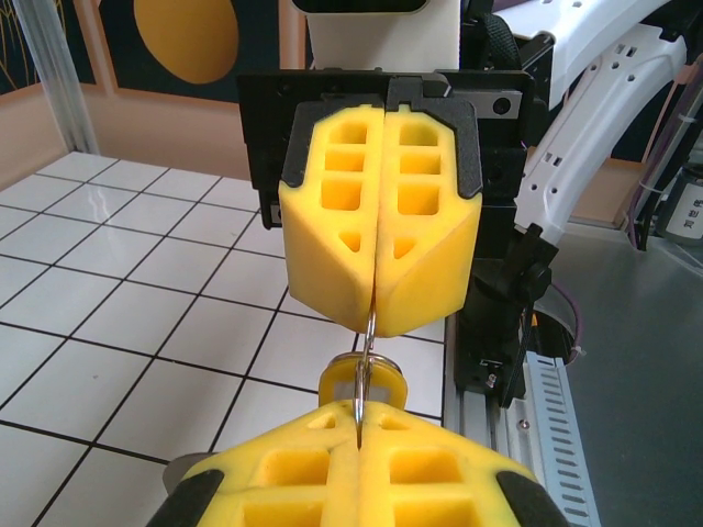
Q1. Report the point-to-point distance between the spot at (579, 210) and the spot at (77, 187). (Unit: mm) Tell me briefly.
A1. Estimated: 838mm.

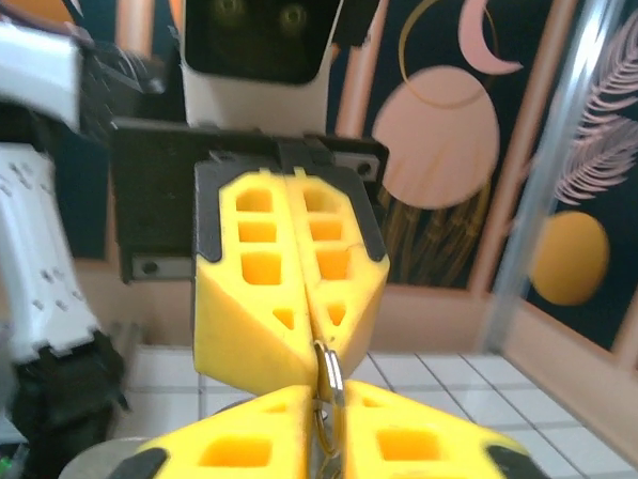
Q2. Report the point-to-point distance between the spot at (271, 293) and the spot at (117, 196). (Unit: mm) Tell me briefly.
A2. Estimated: 72mm.

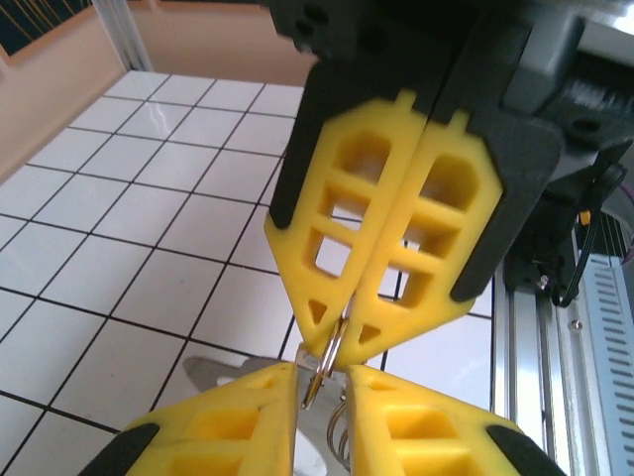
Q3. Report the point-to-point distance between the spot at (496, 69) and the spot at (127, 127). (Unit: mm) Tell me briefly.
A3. Estimated: 702mm.

